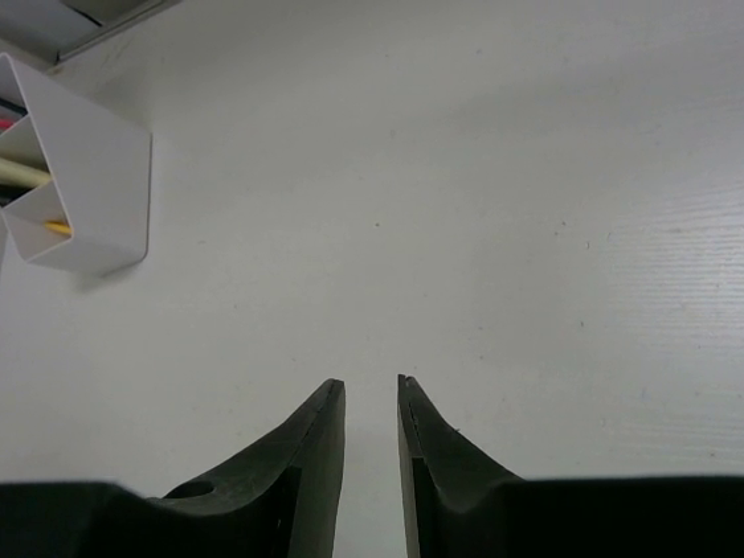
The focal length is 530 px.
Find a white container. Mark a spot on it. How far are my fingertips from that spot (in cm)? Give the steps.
Where the fingertips would meet: pixel (370, 388), depth ≈ 14.9 cm
White container: pixel (97, 155), depth ≈ 47.1 cm
Forward = object depth - fingertip depth = 47.1 - 14.9 = 32.2 cm
Right of the fingertips ≈ -26.0 cm
Down from the fingertips ≈ -17.0 cm
Total distance = sqrt(forward^2 + right^2 + down^2) = sqrt(32.2^2 + (-26.0)^2 + (-17.0)^2) = 44.7 cm
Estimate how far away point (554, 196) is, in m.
0.303
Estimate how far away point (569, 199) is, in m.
0.298
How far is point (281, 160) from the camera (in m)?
0.429
